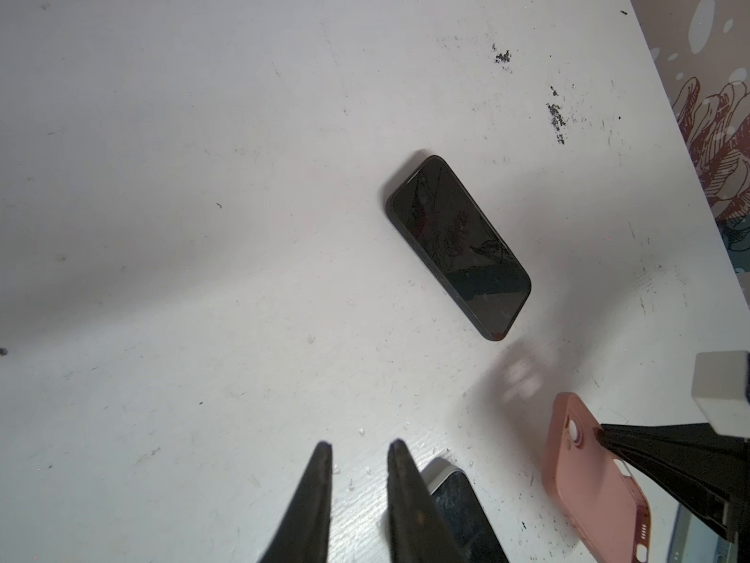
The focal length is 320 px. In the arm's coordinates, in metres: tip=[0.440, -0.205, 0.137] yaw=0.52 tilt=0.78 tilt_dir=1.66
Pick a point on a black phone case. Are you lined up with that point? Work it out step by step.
Black phone case: at (391, 214)
Spot straight below the gripper: (284, 401)
Offset right in the image ≈ 0.074 m
Offset up in the image ≈ 0.127 m
Image right, in the arm's axes = (cos(yaw), sin(yaw)) = (cos(0.52), sin(0.52)) = (0.868, 0.497)
Image up, in the arm's axes = (-sin(yaw), cos(yaw)) = (-0.497, 0.868)
Move = offset right × image right + offset up × image up = 0.074 × (0.868, 0.497) + 0.127 × (-0.497, 0.868) = (0.001, 0.147) m
Goal = tip + move = (0.440, -0.205) + (0.001, 0.147) = (0.441, -0.058) m
Distance to move = √(0.001² + 0.147²) = 0.147 m
Lined up (within 0.02 m)? 0.147 ≥ 0.02, so no
